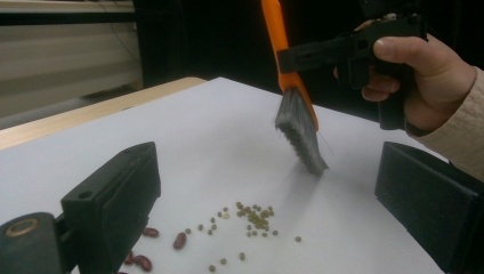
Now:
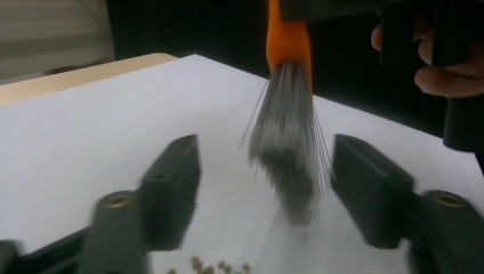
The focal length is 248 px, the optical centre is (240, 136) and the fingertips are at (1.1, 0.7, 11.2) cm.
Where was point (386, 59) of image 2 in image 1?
[341, 83]
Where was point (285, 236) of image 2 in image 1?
[297, 181]
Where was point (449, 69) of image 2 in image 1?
[368, 87]
